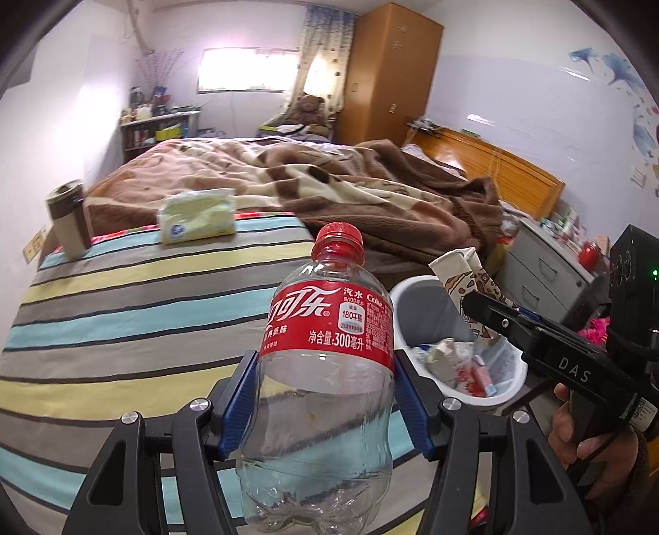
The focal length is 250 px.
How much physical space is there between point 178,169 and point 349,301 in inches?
40.36

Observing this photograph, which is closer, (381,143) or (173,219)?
(173,219)

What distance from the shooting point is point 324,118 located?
214.3 centimetres

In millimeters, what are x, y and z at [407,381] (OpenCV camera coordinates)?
(32, 37, 93)

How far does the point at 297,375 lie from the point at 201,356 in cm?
18.8

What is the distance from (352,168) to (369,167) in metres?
0.097

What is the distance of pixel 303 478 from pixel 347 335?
0.182 feet

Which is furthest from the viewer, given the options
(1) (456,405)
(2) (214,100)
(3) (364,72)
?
(2) (214,100)

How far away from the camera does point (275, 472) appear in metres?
0.069

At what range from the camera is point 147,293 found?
0.274 meters

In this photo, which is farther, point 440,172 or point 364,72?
point 364,72

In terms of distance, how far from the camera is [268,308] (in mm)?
296

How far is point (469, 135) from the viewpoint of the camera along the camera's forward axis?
4.258 feet

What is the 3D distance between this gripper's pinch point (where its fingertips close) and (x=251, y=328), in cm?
16.2

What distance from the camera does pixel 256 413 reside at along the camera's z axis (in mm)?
88

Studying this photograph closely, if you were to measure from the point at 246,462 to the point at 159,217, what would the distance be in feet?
1.340

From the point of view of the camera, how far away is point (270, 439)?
3.04 inches

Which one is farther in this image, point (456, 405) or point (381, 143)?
point (381, 143)

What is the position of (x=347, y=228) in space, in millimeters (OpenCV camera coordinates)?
(12, -36, 147)

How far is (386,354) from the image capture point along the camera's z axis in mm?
101

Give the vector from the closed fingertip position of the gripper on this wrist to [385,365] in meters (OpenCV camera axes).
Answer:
(0.024, -0.003, -0.033)

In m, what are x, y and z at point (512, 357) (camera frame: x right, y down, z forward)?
(0.285, 0.106, 0.302)

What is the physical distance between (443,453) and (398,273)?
63.4 cm

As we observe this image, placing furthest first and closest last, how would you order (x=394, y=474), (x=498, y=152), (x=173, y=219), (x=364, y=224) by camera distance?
(x=498, y=152) → (x=364, y=224) → (x=173, y=219) → (x=394, y=474)

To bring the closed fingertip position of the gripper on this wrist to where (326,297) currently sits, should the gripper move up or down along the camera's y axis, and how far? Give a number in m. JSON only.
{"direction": "up", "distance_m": 0.031}

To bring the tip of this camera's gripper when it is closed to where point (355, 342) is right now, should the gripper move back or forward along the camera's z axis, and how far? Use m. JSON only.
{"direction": "back", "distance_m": 0.036}

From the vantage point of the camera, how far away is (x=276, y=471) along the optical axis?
6.9 centimetres
